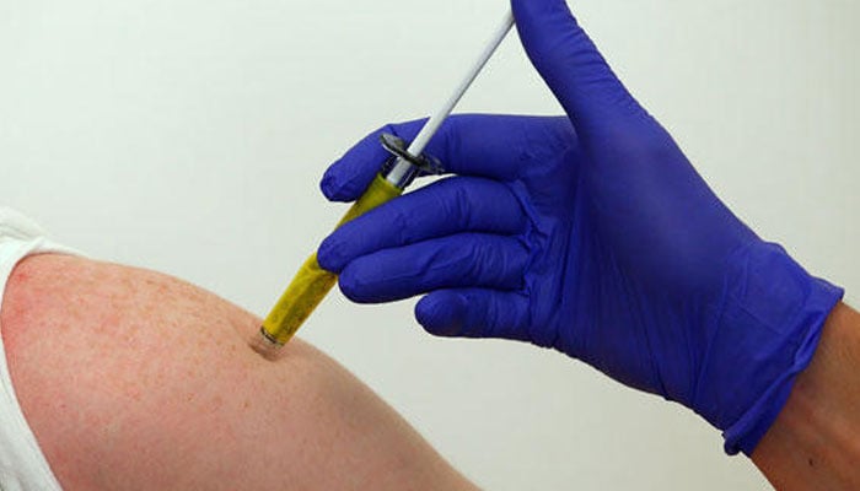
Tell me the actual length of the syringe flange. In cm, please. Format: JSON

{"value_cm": 2.2}

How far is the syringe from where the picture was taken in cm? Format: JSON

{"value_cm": 54.2}

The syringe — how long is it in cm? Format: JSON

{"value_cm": 13.9}

